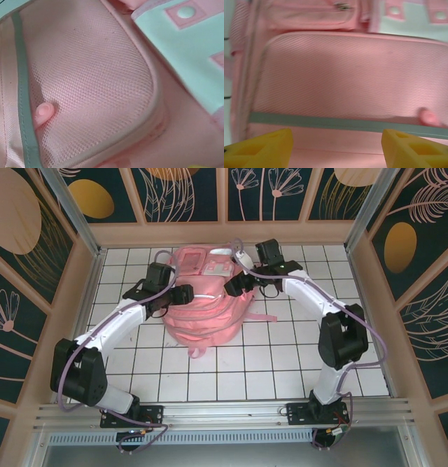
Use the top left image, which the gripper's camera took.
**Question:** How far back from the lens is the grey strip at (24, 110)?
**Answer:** 6.6 inches

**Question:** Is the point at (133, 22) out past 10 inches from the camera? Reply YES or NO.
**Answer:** NO

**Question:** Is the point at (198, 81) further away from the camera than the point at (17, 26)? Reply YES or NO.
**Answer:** NO

